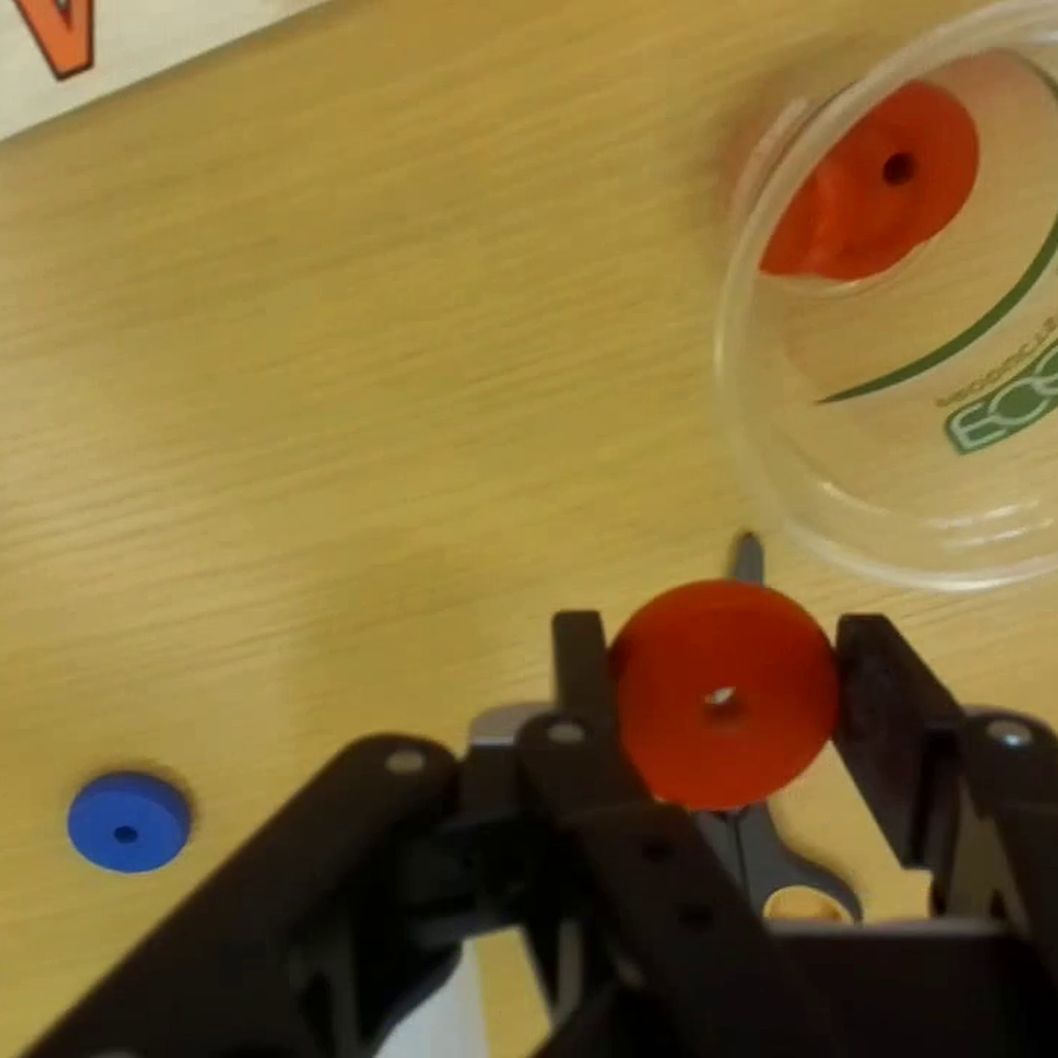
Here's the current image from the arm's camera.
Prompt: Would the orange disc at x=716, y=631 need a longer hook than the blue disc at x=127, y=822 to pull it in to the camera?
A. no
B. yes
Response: A. no

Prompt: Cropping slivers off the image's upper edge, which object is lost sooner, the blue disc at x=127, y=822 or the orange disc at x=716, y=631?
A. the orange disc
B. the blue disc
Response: A. the orange disc

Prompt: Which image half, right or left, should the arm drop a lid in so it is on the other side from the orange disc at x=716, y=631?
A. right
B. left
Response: B. left

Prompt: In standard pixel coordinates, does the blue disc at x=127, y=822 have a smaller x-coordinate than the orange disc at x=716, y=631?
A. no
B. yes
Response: B. yes

